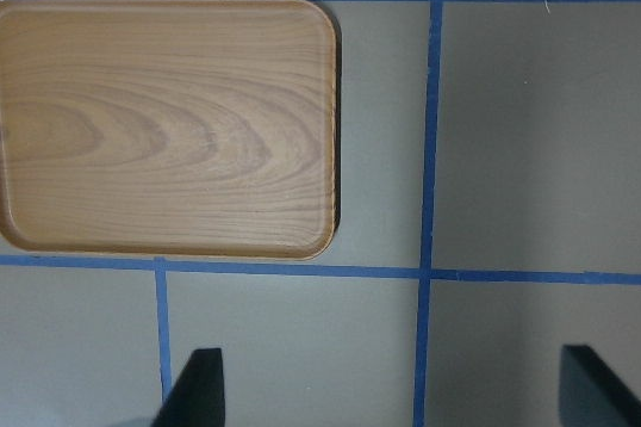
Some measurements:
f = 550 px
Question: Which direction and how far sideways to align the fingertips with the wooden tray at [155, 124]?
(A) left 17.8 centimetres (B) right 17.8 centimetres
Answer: (A)

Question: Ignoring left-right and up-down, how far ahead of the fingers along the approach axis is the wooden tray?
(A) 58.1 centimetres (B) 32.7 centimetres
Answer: (B)

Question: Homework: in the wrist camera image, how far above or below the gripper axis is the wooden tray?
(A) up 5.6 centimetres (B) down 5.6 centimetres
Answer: (A)

